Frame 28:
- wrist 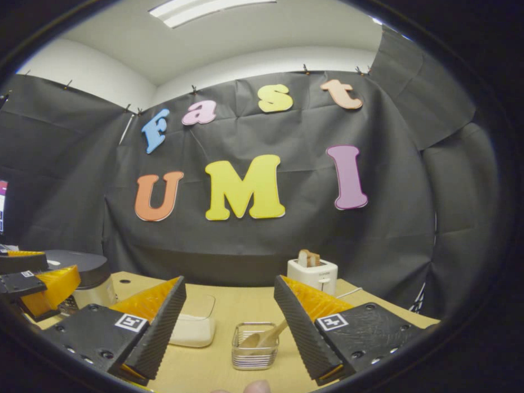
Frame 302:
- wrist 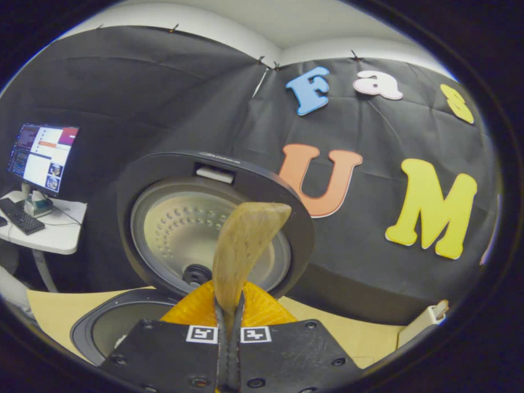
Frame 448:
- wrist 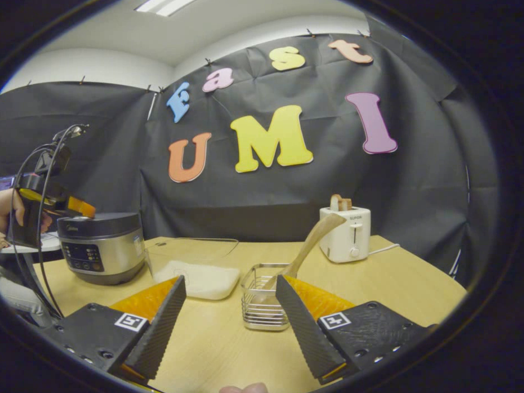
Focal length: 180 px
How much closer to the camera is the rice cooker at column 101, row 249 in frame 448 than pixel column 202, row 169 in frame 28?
58.7 cm

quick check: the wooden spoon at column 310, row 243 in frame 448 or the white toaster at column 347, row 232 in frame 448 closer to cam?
the wooden spoon

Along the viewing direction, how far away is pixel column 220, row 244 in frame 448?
78.0 cm

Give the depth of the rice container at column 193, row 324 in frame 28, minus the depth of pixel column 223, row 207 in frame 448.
-54.3 cm

